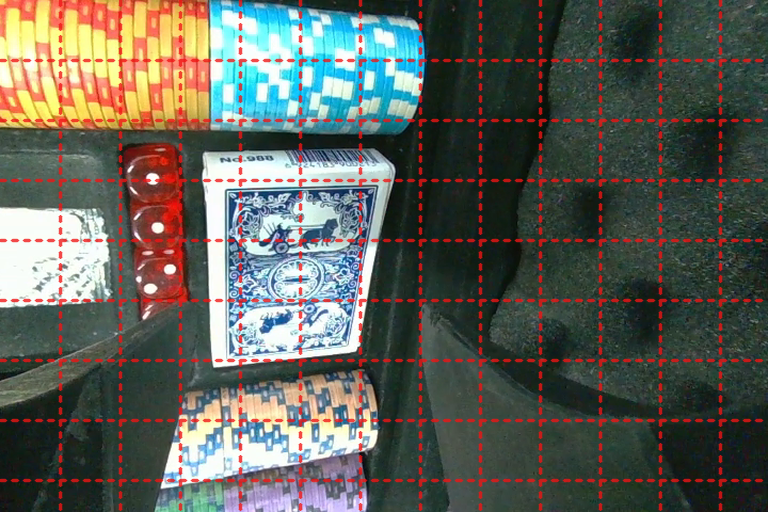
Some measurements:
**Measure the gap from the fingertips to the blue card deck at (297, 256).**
0.033 m

